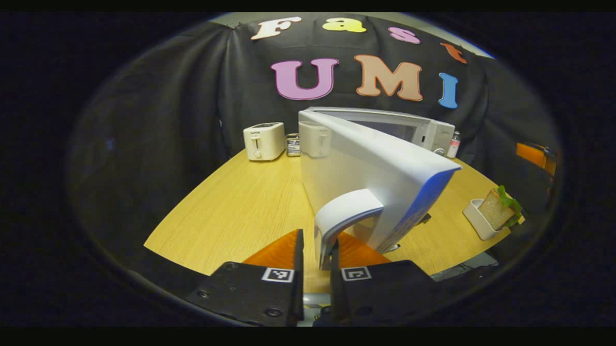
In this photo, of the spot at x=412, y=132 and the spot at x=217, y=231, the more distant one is the spot at x=412, y=132.
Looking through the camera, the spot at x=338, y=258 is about 9.2 centimetres away.
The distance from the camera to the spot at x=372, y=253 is 9.3 centimetres.
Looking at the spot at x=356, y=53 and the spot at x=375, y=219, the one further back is the spot at x=356, y=53.
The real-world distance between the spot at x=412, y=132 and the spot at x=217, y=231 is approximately 52.2 centimetres.
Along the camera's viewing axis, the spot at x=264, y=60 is 59.1 centimetres out.
